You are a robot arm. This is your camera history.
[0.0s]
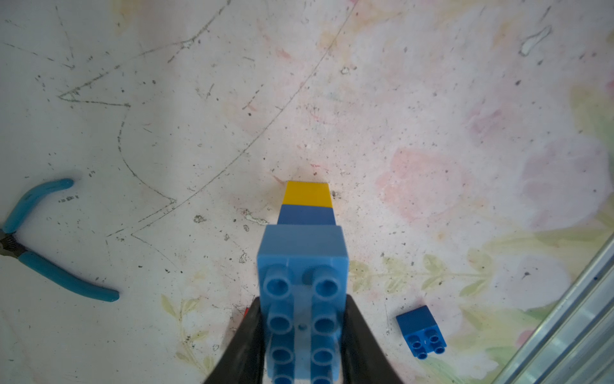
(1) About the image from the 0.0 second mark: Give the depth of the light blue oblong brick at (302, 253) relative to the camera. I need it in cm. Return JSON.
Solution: {"value_cm": 7.4}
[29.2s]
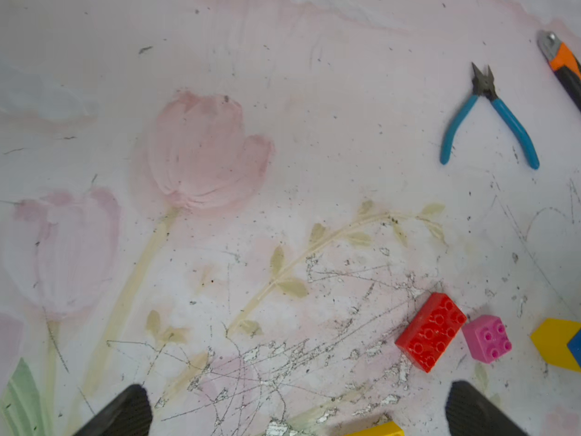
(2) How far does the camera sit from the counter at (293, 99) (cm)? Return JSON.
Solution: {"value_cm": 30.9}
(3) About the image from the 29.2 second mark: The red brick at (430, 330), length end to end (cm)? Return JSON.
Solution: {"value_cm": 6.4}
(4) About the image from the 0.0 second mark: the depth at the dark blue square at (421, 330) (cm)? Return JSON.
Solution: {"value_cm": 19.4}
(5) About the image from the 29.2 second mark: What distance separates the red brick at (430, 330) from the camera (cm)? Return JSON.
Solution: {"value_cm": 28.3}
